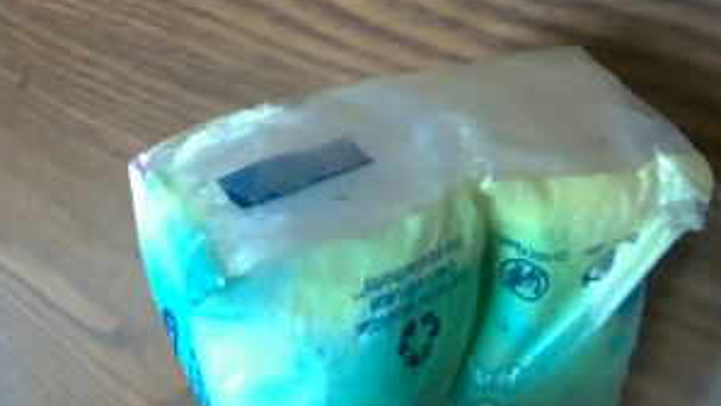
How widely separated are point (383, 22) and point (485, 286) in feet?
0.212

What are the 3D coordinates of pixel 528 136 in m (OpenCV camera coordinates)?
(0.018, -0.007, 0.086)

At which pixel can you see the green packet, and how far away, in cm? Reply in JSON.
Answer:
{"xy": [393, 298], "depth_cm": 7.0}

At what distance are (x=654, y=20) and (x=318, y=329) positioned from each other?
64 millimetres

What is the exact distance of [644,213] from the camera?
81 mm

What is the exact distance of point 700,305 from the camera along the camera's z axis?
10.8 centimetres

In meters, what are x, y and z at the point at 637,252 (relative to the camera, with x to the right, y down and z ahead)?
(0.028, 0.005, 0.082)

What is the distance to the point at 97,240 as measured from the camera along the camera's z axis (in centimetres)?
23.3

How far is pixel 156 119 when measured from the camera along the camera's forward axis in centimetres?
19.2

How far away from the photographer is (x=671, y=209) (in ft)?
0.267

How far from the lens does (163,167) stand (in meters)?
0.077

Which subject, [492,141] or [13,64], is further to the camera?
[13,64]

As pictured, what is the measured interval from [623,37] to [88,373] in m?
0.223

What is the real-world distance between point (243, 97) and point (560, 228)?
0.100 meters

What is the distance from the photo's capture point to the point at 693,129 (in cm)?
10.3

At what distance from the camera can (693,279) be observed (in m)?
0.108

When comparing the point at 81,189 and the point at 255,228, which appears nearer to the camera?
the point at 255,228

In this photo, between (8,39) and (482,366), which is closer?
(482,366)
